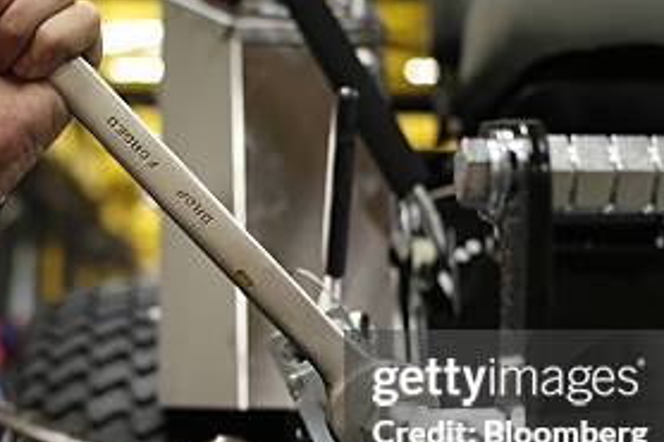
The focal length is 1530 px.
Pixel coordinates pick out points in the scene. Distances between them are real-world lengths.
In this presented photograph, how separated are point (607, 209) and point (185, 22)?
741mm

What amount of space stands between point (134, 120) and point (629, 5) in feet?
1.50

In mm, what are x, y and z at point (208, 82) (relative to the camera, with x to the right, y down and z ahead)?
(-110, -124, 1369)

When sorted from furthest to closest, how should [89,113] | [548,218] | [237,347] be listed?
1. [237,347]
2. [89,113]
3. [548,218]

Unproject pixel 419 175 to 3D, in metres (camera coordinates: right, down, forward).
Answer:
(0.07, -0.03, 1.17)

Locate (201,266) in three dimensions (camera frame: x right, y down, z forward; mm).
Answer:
(-112, 39, 1310)

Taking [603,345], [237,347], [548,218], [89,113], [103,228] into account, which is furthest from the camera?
[103,228]

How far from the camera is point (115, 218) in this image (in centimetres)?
1634

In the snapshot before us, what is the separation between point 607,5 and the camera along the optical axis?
1.09 m

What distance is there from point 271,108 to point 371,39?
0.16m

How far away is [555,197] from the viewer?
0.69 m

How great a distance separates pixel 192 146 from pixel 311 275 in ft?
1.17

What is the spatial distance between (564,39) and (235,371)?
0.44 m

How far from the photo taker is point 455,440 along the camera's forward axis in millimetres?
647

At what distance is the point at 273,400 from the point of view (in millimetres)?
1329

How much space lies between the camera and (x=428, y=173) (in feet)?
4.29

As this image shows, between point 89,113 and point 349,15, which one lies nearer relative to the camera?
point 89,113

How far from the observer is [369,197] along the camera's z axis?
1.36 metres

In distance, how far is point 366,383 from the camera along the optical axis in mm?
733

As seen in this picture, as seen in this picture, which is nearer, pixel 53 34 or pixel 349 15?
pixel 53 34

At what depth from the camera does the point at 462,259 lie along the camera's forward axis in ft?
4.08

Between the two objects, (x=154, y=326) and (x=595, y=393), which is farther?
(x=154, y=326)

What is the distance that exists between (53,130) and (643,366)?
49 cm
